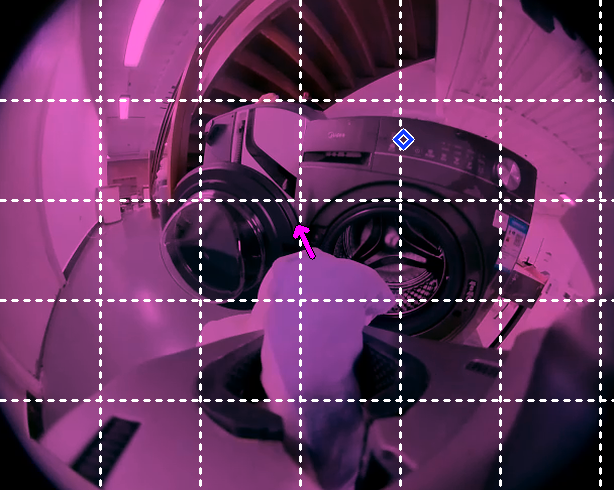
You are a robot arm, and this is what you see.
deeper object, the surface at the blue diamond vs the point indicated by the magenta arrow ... The point indicated by the magenta arrow.
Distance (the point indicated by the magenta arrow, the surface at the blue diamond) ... 321 mm.
